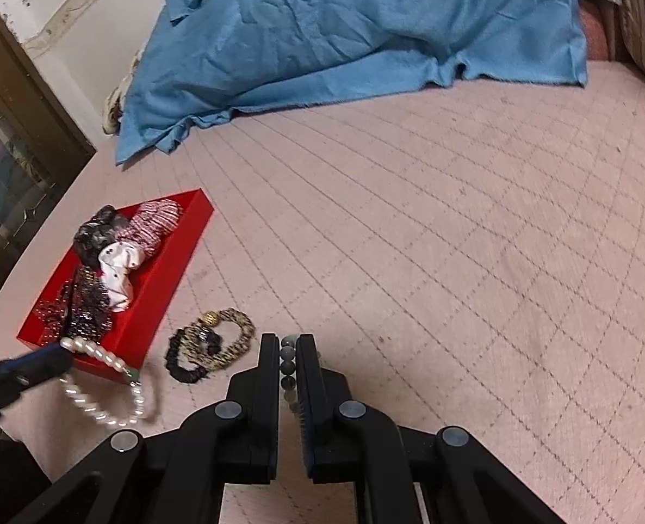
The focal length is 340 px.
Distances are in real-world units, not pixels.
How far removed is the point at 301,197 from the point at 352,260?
0.114 m

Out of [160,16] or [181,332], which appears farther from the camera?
[160,16]

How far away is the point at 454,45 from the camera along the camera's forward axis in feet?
1.423

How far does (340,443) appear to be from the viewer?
0.072 metres

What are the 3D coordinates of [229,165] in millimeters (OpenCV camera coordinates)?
(-133, -142, 459)

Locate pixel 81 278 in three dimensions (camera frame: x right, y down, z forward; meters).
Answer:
(-0.257, 0.019, 0.292)

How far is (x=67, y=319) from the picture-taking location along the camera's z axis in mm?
272

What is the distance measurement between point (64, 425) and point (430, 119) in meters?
0.548

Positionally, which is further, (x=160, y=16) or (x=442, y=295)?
(x=160, y=16)

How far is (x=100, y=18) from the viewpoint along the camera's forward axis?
0.713m

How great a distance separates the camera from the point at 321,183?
0.362 m

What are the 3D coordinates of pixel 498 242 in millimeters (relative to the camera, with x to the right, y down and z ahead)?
(143, -14, 242)

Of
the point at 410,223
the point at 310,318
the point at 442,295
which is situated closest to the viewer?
the point at 442,295

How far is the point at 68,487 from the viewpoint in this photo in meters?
0.041

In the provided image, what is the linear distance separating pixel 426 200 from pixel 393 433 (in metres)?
0.258

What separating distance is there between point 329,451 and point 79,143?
1475 millimetres

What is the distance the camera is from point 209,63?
52.6 centimetres

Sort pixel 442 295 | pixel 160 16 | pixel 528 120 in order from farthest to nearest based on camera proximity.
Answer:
1. pixel 160 16
2. pixel 528 120
3. pixel 442 295

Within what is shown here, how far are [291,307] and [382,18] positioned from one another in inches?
17.88

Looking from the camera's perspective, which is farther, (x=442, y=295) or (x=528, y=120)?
(x=528, y=120)

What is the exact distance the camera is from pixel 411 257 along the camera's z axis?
262 millimetres

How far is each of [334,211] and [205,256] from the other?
0.473 feet

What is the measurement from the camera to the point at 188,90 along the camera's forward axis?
57.1 cm
